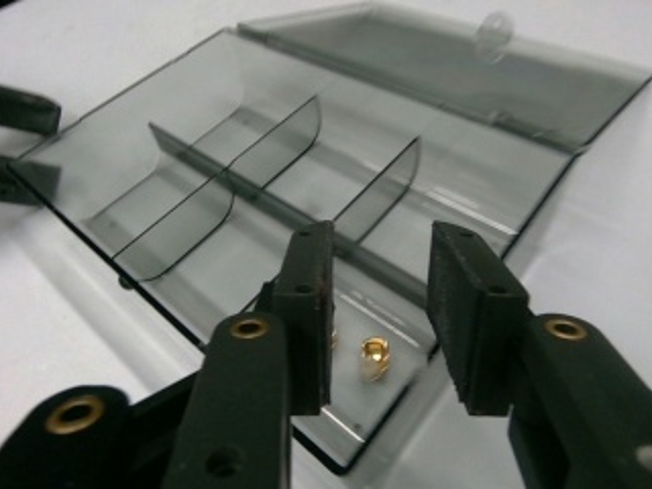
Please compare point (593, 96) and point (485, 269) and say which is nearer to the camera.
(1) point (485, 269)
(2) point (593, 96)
1
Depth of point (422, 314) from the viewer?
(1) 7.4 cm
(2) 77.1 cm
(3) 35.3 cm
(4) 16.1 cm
4
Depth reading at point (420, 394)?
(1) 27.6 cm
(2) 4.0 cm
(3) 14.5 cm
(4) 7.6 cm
3
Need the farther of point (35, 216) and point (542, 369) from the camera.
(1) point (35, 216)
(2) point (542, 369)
1
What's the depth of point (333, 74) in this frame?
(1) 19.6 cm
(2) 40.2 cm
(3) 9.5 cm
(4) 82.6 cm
1
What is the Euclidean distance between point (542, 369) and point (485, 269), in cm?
2.2 cm
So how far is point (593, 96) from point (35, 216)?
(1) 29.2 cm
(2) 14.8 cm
1
